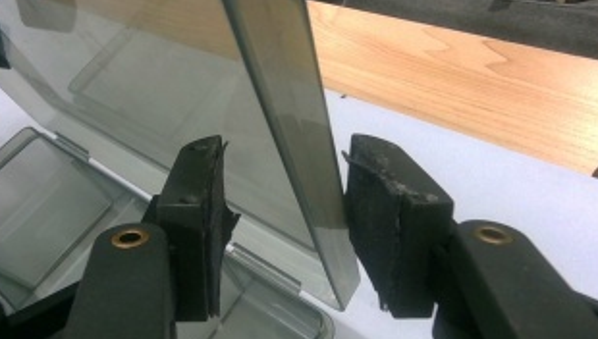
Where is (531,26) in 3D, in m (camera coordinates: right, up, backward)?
(0.649, 0.404, -1.258)

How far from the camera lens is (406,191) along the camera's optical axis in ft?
0.27

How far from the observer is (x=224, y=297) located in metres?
0.18

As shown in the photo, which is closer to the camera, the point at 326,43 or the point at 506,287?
the point at 506,287

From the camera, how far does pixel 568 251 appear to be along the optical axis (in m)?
0.18

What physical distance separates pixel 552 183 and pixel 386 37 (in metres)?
0.16

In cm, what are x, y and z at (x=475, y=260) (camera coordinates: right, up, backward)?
(2.8, -1.5, -7.0)

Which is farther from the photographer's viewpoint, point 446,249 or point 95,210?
point 95,210

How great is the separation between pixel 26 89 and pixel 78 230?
8.5cm

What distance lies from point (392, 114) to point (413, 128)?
15 mm

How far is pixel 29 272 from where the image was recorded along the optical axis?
0.655ft

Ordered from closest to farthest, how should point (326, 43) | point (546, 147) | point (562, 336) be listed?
point (562, 336)
point (546, 147)
point (326, 43)

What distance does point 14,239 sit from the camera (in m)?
0.18

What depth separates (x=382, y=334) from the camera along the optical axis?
0.17m

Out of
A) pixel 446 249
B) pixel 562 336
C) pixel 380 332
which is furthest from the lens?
pixel 380 332

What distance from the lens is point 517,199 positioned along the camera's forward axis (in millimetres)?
197

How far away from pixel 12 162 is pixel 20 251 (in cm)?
5.4

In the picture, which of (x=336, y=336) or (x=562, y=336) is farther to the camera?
(x=336, y=336)

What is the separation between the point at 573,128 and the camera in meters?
0.24

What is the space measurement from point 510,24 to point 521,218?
127.6 cm

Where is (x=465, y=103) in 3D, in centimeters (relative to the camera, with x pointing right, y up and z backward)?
(9.8, 4.0, -26.2)

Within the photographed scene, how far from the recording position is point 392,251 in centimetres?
8.4

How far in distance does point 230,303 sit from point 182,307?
0.11m
